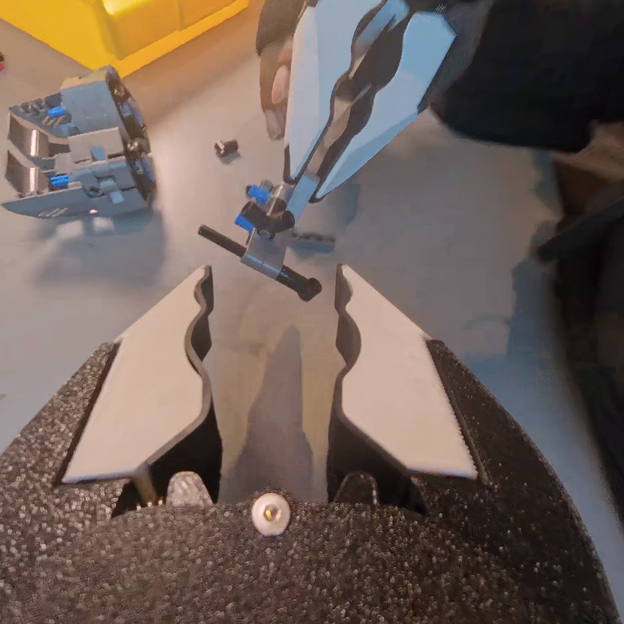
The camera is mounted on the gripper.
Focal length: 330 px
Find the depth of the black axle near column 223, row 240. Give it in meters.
0.130m.
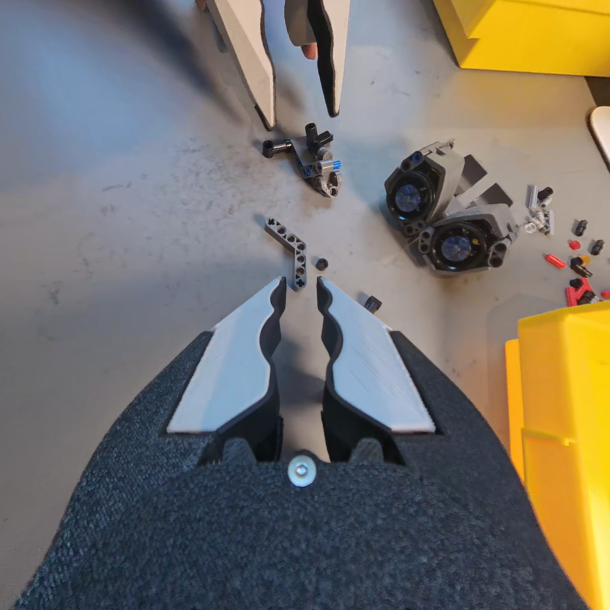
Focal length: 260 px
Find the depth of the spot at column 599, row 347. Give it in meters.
0.158m.
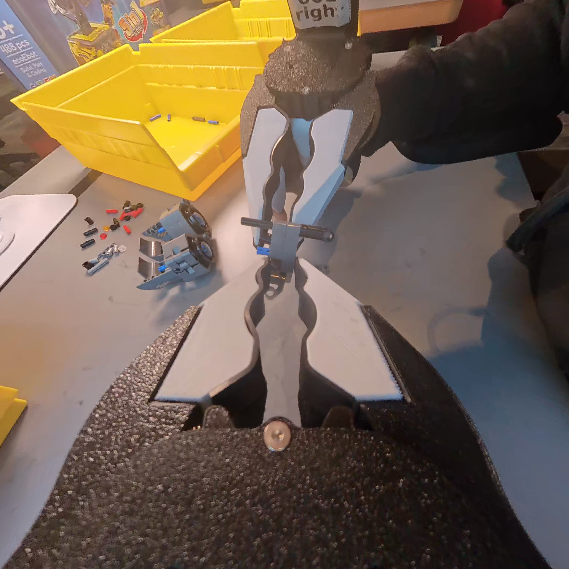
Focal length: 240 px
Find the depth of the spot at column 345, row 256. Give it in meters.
0.236m.
